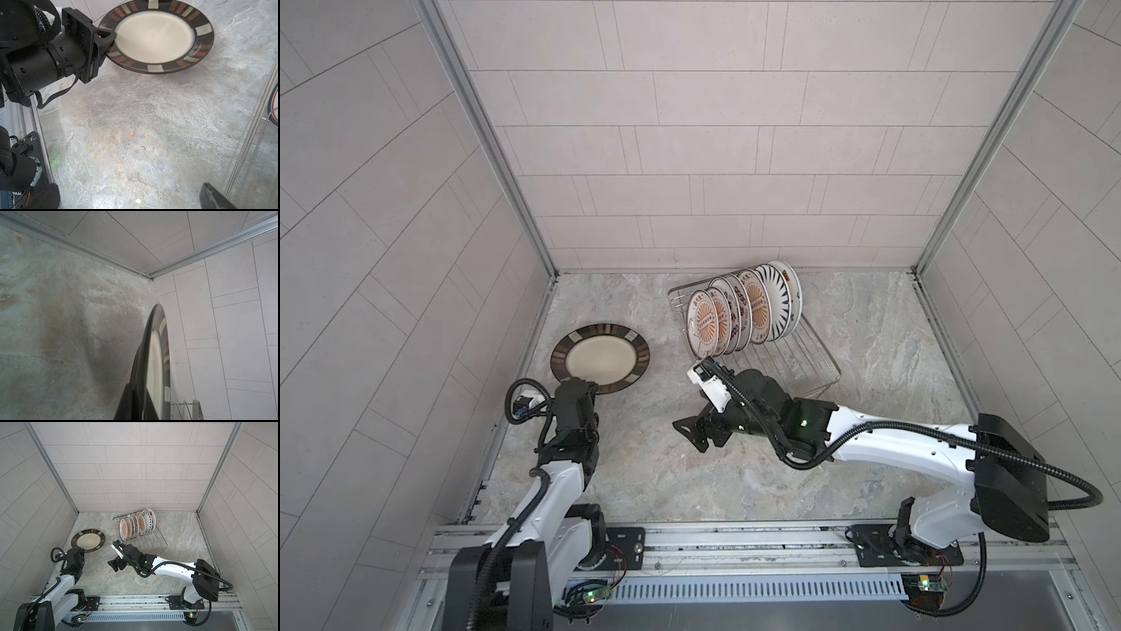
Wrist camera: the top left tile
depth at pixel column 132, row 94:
366 mm.
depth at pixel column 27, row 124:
390 mm.
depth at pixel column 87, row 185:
280 mm.
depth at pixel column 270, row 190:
228 mm.
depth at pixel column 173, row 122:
308 mm.
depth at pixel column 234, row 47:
368 mm.
